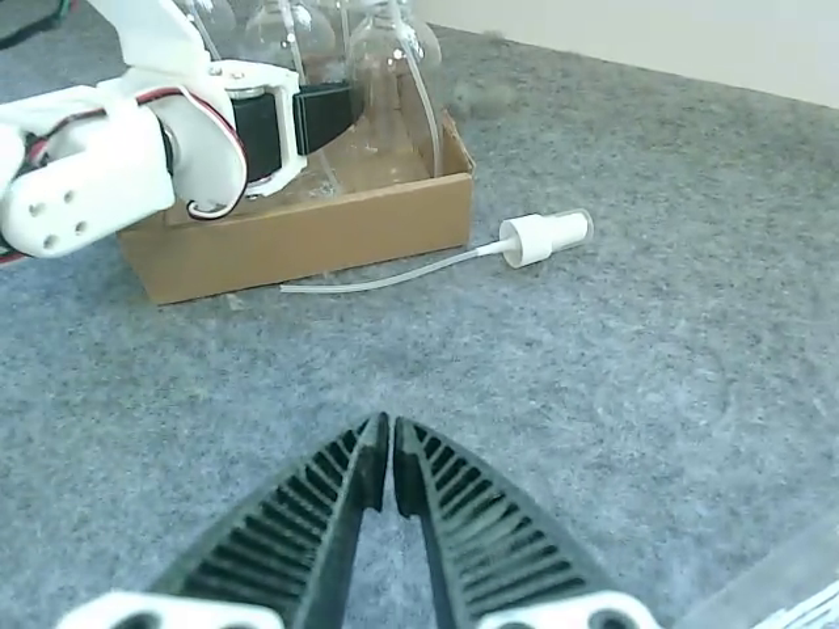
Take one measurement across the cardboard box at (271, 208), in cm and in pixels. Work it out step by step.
Real size ≈ 15.2 cm
Endpoints: (118, 240), (473, 167)
Size in the image = √((473 − 118)² + (240 − 167)²) = 362 px
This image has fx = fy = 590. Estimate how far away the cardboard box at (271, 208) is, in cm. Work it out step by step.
Depth = focal length × real size / size in the image = 590 × 15.2 / 362 = 24.8 cm
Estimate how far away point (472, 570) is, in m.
0.086
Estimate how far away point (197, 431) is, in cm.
22.7
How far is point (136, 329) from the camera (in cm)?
26.4
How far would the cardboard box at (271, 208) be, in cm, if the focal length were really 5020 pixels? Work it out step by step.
Depth = focal length × real size / size in the image = 5020 × 15.2 / 362 = 210.8 cm
